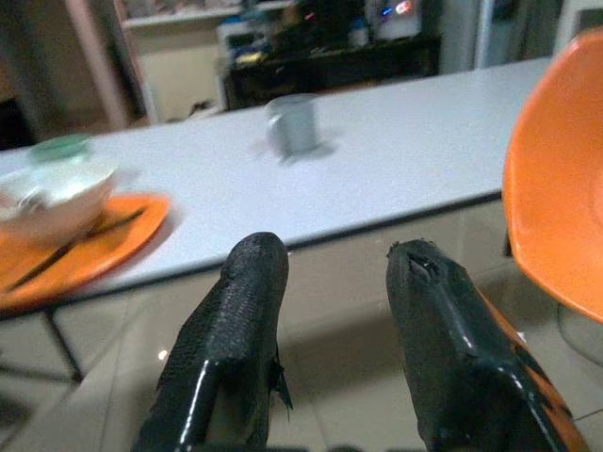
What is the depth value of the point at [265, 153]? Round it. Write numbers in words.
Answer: Sixty-one centimetres
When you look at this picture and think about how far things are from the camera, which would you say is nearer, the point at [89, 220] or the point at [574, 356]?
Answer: The point at [89, 220]
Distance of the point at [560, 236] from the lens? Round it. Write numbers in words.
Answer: Twenty-three centimetres
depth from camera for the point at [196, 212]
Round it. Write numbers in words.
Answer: Forty-six centimetres
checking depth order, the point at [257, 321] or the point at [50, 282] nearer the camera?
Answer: The point at [257, 321]
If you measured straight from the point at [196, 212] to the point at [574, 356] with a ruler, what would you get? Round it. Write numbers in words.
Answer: One hundred centimetres
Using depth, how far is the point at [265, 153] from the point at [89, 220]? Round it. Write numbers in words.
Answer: Twenty-eight centimetres
